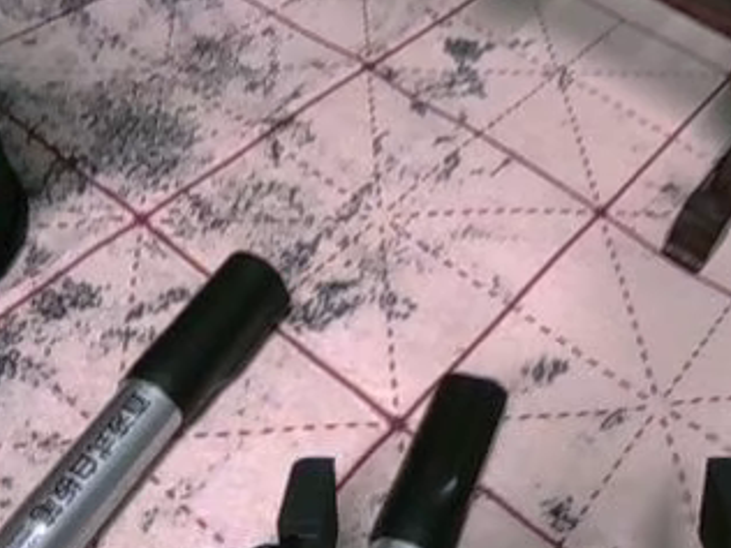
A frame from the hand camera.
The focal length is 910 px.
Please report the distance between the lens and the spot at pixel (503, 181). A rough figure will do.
Roughly 11 inches from the viewpoint.
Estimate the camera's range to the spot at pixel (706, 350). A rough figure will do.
10 inches or so.
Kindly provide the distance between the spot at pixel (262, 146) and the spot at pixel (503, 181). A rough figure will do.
The distance is about 3 inches.
